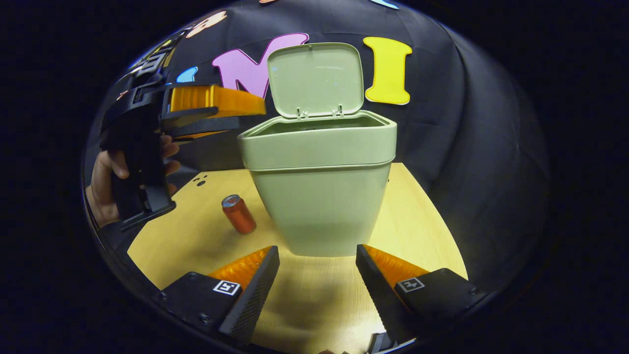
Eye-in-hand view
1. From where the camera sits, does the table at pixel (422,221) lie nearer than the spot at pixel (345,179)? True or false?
False
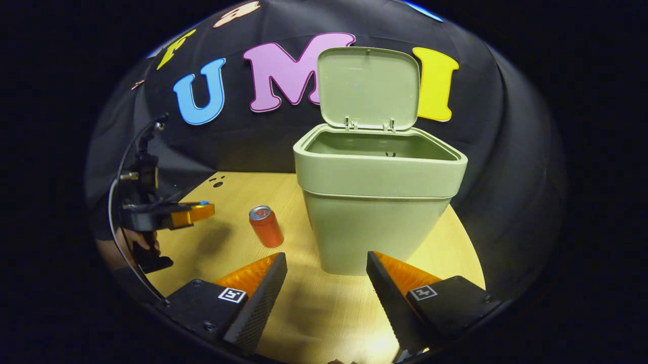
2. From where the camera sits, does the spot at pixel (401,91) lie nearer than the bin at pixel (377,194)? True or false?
False
